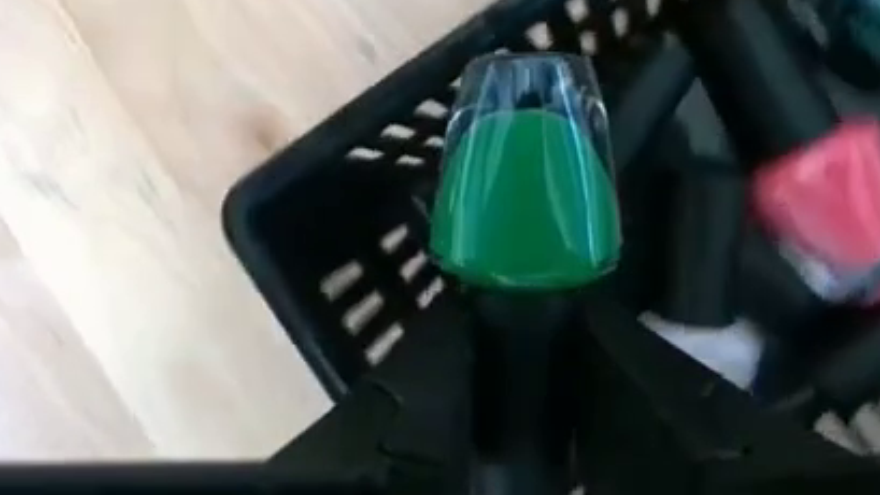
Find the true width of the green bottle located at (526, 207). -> 0.9 inches
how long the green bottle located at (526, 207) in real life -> 1.2 inches
